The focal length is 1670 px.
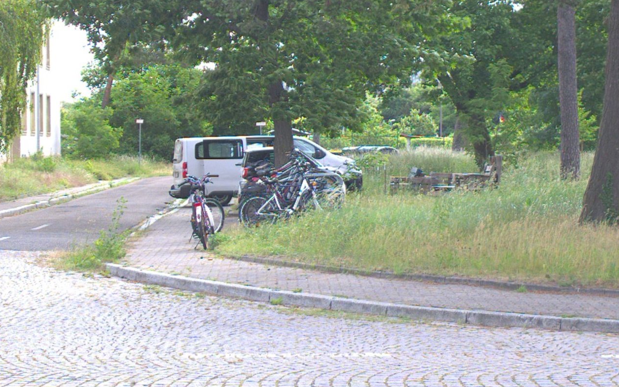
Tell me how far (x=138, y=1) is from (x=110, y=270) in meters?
14.5

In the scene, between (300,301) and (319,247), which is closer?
(300,301)

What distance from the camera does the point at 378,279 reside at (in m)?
18.4

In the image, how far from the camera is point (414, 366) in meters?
11.4

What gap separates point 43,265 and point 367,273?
520cm

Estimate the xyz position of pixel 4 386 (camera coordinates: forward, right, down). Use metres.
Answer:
(10.47, -1.91, 1.20)

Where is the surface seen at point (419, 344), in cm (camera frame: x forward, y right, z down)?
(1291, 85, 116)

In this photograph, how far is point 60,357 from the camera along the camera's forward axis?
11910 millimetres

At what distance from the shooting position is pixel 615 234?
2143 centimetres

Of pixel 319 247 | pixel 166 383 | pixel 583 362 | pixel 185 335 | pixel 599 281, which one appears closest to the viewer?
pixel 166 383

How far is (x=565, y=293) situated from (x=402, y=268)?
252cm

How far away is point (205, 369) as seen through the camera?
37.3 feet

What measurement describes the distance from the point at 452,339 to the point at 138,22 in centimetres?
2178

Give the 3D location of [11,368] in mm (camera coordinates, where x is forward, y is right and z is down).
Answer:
(11297, -2013, 1174)

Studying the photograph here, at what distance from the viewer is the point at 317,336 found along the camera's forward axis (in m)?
13.5

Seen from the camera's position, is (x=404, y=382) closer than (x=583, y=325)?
Yes

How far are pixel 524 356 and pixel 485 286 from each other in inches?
206

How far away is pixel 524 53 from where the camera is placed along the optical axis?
192ft

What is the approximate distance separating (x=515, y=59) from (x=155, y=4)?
94.7 ft

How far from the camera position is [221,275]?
19228 millimetres

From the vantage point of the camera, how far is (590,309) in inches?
606

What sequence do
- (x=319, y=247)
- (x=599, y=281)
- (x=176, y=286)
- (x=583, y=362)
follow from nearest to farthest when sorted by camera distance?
1. (x=583, y=362)
2. (x=599, y=281)
3. (x=176, y=286)
4. (x=319, y=247)

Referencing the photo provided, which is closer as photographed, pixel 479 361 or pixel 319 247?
pixel 479 361
